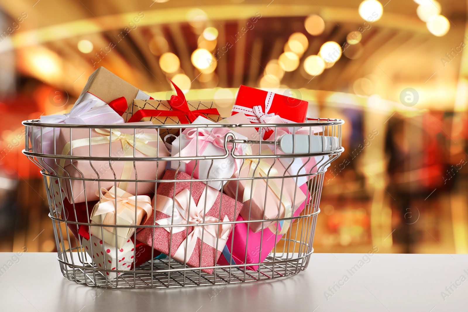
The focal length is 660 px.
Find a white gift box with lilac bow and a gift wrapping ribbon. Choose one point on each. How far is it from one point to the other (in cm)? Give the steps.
White gift box with lilac bow: pixel (71, 117), depth ≈ 92.6 cm
Gift wrapping ribbon: pixel (126, 148), depth ≈ 87.3 cm
Gap across the image ≈ 9.7 cm
Depth gap = 92.6 − 87.3 = 5.3 cm
Distance = √(gap across the image² + depth gap²) = √(9.7² + 5.3²) = 11.1 cm
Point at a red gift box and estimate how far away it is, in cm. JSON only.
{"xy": [195, 216], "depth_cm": 85.5}
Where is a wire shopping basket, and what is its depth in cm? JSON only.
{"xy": [181, 200], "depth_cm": 84.4}
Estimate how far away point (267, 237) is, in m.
0.926
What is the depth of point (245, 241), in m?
0.907
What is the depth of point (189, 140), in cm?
86.0
